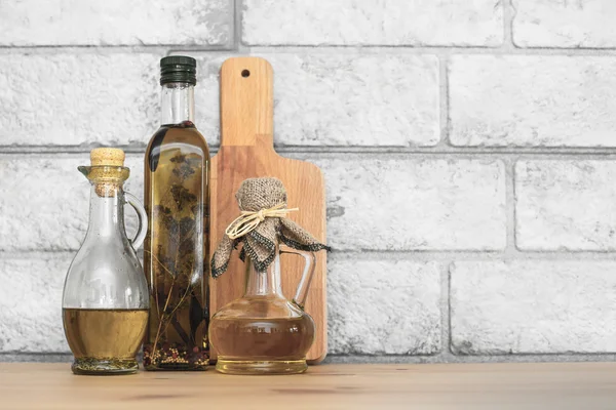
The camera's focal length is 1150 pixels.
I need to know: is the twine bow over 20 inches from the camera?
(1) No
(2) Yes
2
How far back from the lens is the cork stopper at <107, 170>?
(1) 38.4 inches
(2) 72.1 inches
1
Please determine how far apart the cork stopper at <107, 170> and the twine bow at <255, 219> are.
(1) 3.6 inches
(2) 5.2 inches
2
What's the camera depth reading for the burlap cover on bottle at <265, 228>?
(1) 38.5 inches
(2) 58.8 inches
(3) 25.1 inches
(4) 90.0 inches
1
